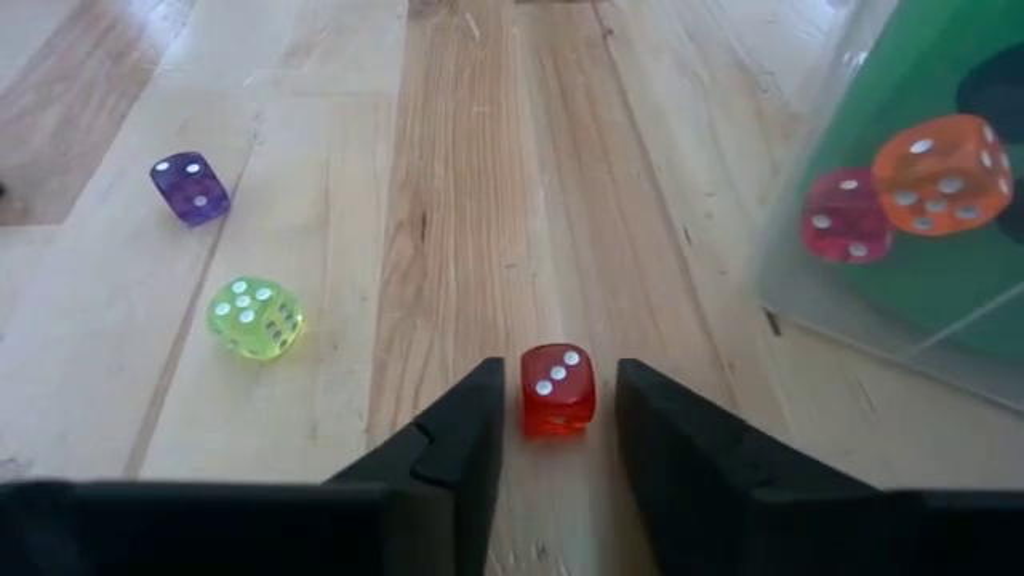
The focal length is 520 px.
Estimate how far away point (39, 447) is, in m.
0.107
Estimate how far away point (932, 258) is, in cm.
9.4
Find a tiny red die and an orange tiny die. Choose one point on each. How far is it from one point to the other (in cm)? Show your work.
Tiny red die: at (559, 389), depth ≈ 9.9 cm
Orange tiny die: at (936, 173), depth ≈ 8.1 cm
Gap across the image ≈ 6.8 cm
Depth gap = 9.9 − 8.1 = 1.8 cm
Straight-line distance = √(gap across the image² + depth gap²) = √(6.8² + 1.8²) = 7.0 cm
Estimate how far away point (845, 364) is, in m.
0.116
